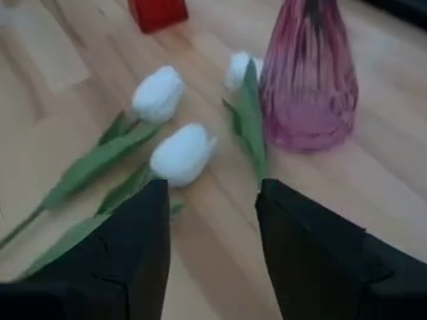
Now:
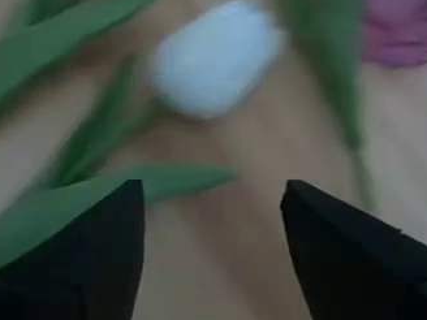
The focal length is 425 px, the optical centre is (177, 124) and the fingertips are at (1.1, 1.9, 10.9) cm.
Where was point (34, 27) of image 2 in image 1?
[101, 147]
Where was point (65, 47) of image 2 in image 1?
[116, 153]
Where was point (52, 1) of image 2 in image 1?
[111, 136]
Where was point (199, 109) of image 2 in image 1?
[175, 179]
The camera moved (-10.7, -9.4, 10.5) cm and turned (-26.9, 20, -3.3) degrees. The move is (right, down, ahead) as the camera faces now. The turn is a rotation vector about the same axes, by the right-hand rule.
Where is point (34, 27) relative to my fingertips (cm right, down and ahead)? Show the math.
In image 1: (101, 147)
Lens distortion: small
With the camera's turn undone = (101, 147) rotated by (26.9, -20, 3.3) degrees = (-85, -90)
Shift in x = -85 - 34 = -119 px
Pixels from centre = -85 - 177 = -262 px
Depth = (focal length * move right - pixels from centre * move ahead) / shift = (425 * (-10.7) - (-262) * 10.5) / (-119) = (-4547.5 - (-2751)) / (-119) = -1796.5 / (-119) = 15.1 cm
Right of the camera = (x - centre x) * depth / focal length = (34 - 177) * 15.1 / 425 = -5.1 cm
Down from the camera = (y - centre y) * depth / focal length = (27 - 124) * 15.1 / 425 = -3.4 cm
Offset = (right, down, depth) - fingertips = (-5.1, -3.4, 15.1) - (1.1, 1.9, 10.9) = (-6.2, -5.3, 4.2) cm
Would the fingertips close on that exact spot? no
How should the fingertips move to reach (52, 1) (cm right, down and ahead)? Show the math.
In image 1: (111, 136)
Lens distortion: small
With the camera's turn undone = (111, 136) rotated by (26.9, -20, 3.3) degrees = (-73, -103)
Shift in x = -73 - 52 = -125 px
Pixels from centre = -73 - 177 = -250 px
Depth = (focal length * move right - pixels from centre * move ahead) / shift = (425 * (-10.7) - (-250) * 10.5) / (-125) = (-4547.5 - (-2625)) / (-125) = -1922.5 / (-125) = 15.4 cm
Right of the camera = (x - centre x) * depth / focal length = (52 - 177) * 15.4 / 425 = -4.5 cm
Down from the camera = (y - centre y) * depth / focal length = (1 - 124) * 15.4 / 425 = -4.5 cm
Offset = (right, down, depth) - fingertips = (-4.5, -4.5, 15.4) - (1.1, 1.9, 10.9) = (-5.6, -6.4, 4.5) cm
Would the fingertips close on that exact spot? no
